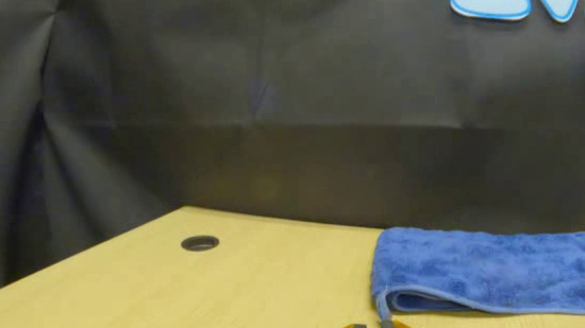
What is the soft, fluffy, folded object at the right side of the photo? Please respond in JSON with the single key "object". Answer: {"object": "towel"}
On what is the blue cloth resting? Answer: The blue cloth is resting on the light wooden table.
What's the as-the-crow-flies distance from the wooden table at (133, 321) to the folded blue towel at (511, 274)? Round it. Answer: 0.43 metres
i need the depth for the spot at pixel (278, 53)
Round it. Answer: 0.58 metres
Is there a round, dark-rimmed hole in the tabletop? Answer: Yes, there is a round, dark-rimmed hole in the tabletop.
Depth of the wooden table at (133, 321) from the viewer? Round it. Answer: 0.31 metres
Less than 0.4 metres between the lens and the spot at pixel (345, 56)? Reply YES or NO. Answer: NO
